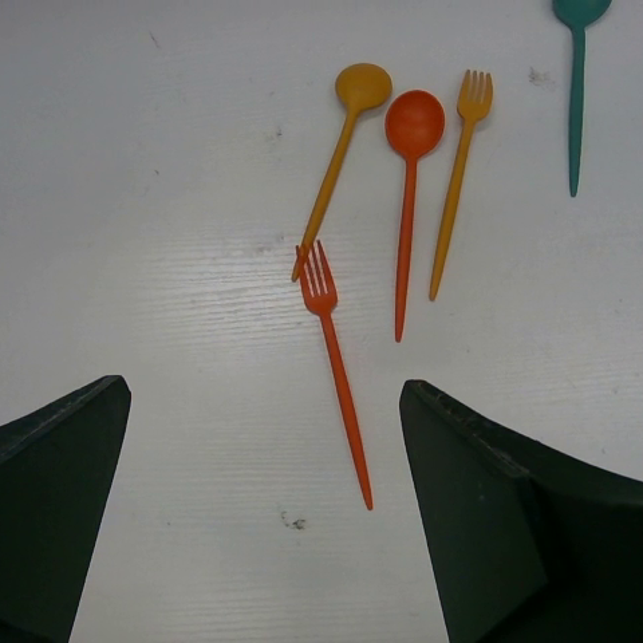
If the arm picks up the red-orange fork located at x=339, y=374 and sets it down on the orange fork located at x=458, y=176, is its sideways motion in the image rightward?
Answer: Yes.
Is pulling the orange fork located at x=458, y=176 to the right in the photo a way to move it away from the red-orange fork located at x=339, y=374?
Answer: Yes.
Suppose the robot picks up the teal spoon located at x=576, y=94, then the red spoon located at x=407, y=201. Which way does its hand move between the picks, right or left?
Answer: Left.
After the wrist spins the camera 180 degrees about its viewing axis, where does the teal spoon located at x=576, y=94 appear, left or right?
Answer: Left.
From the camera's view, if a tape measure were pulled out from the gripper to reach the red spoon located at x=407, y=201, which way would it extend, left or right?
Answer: Right.
